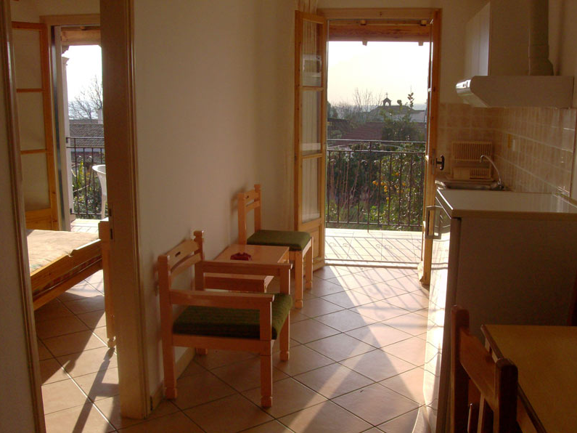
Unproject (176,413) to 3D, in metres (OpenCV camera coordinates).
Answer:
(-0.55, 0.97, 2.77)

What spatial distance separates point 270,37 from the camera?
4.92 meters

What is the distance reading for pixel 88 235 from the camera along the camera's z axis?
420cm

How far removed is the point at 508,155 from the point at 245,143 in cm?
206

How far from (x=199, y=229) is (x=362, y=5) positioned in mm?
2640

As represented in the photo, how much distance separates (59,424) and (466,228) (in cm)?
208

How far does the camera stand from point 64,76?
20.3 ft

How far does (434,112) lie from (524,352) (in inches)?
139

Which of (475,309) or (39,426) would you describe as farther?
(475,309)

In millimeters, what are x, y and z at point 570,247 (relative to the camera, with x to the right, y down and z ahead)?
(1133, 124, 2257)

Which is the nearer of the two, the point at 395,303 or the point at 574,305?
the point at 574,305

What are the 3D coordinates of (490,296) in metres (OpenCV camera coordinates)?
(0.83, 0.33, 2.32)

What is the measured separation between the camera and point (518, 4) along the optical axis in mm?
3560

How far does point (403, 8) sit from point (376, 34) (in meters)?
1.43

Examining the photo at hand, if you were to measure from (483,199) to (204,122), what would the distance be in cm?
178

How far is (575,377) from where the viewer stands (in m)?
1.44

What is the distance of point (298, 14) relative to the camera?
4.66 metres

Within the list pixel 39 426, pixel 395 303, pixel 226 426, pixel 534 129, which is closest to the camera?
pixel 39 426

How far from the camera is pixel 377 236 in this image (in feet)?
22.3

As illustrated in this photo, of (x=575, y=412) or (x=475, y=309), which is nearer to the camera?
(x=575, y=412)

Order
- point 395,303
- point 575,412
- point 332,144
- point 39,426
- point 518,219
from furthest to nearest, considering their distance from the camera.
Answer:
point 332,144 → point 395,303 → point 518,219 → point 39,426 → point 575,412

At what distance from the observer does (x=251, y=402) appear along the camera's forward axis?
2.91 meters

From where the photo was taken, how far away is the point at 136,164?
2524mm
